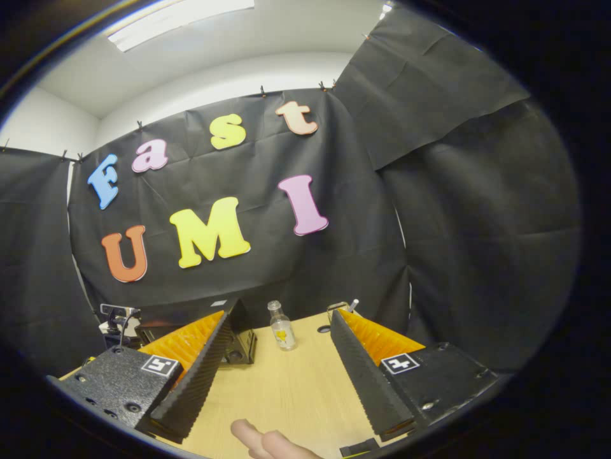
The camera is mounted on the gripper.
Q: What's the spatial distance between the spot at column 190, row 294 and the spot at column 316, row 171?
[A] 168.7 cm
[B] 310.4 cm
[C] 571.1 cm
[D] 91.7 cm
A: [D]
Q: The spot at column 344, row 295 — depth?
[A] 93.9 cm
[B] 182.2 cm
A: [A]
Q: How far away from the viewer does the spot at column 129, row 146 sit?
[A] 130.5 cm
[B] 220.0 cm
[C] 370.7 cm
[D] 77.4 cm
A: [D]
Q: Of the spot at column 139, row 210 and the spot at column 203, row 104, which is a longer way from the camera?
[A] the spot at column 203, row 104
[B] the spot at column 139, row 210
A: [A]
Q: Please determine how far apart the spot at column 129, row 146 and the spot at column 344, row 295 are.
[A] 229.2 cm
[B] 155.2 cm
A: [B]
